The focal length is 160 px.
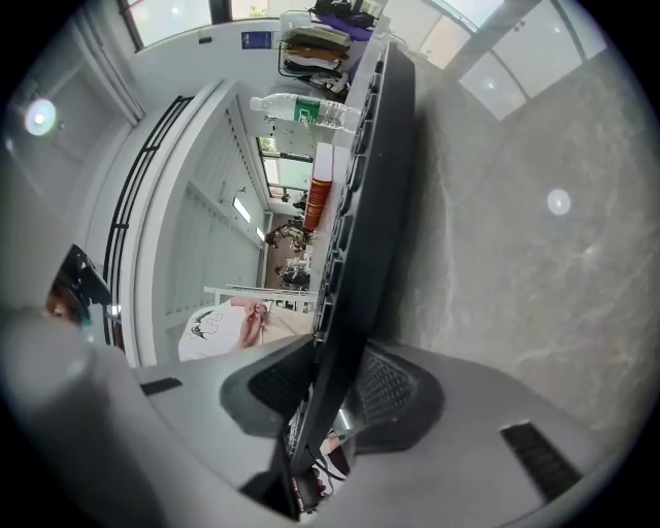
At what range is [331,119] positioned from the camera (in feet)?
0.937

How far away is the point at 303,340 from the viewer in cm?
9.6

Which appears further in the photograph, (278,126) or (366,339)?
(278,126)

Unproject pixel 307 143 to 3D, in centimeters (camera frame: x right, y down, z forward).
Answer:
(-46.0, -214.4, 239.7)

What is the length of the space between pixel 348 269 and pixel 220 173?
338.5cm

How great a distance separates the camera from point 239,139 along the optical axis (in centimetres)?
241.0

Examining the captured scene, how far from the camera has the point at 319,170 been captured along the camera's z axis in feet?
1.194

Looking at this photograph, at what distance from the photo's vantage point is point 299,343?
3.58 inches

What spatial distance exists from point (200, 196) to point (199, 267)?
1182mm

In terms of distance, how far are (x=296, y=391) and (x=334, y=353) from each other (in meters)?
0.036

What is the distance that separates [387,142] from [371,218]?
0.167 ft

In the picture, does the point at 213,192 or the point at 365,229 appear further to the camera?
the point at 213,192

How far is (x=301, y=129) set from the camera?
208.7 centimetres

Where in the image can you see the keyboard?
(371, 154)

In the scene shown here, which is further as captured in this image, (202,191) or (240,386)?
(202,191)

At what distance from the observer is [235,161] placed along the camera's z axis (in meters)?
2.624

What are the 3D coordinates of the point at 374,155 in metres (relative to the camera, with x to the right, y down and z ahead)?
(0.025, -0.065, 0.082)

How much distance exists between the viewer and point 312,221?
1.773 feet
